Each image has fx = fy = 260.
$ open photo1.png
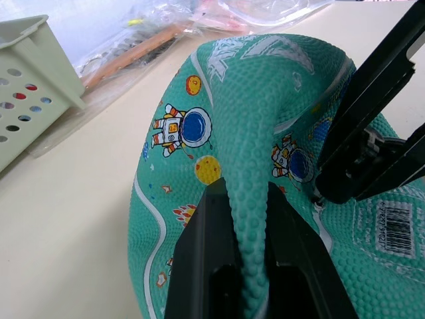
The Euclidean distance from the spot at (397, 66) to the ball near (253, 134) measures 2.7 inches.
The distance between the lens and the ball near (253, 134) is 2.6 inches.
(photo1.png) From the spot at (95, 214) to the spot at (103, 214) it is 0.3 inches.
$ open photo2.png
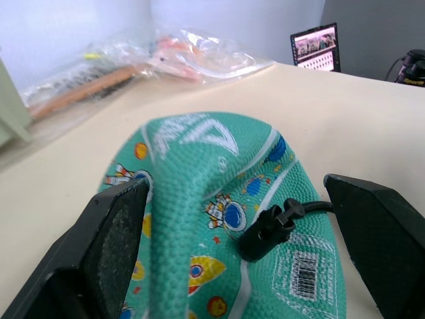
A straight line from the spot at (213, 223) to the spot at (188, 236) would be 2.0 inches long.
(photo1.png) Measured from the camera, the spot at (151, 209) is 5.1 inches away.
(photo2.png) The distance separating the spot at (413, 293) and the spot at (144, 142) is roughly 3.9 inches.
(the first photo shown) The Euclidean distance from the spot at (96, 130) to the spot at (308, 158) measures 11.8 inches.
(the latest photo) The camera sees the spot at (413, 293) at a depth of 2.4 inches.
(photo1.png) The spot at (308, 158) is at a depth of 5.0 inches.
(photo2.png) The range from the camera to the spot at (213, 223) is 5.2 inches.
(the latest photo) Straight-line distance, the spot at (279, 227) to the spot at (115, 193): 3.3 inches.
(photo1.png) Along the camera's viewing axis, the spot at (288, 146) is 4.7 inches out.
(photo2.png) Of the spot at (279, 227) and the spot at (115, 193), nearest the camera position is the spot at (115, 193).
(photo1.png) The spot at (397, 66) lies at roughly 3.7 inches from the camera.
